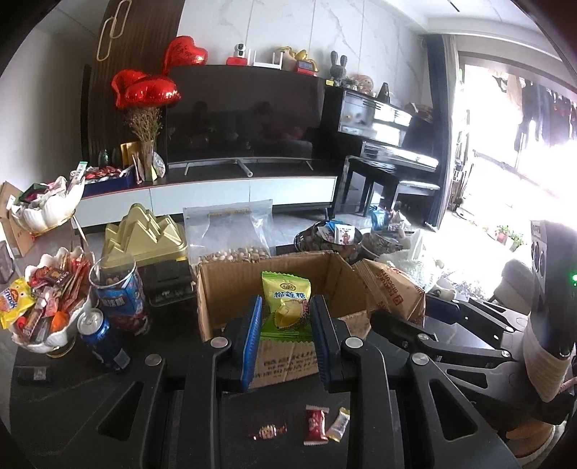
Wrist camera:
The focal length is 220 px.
| measured depth of the cardboard box located at (234, 287) | 0.36 metres |
| depth of the point at (420, 336) | 0.11 metres |
| the point at (125, 248) range from camera | 0.37 metres |
| camera depth of the point at (242, 135) | 1.46 metres |
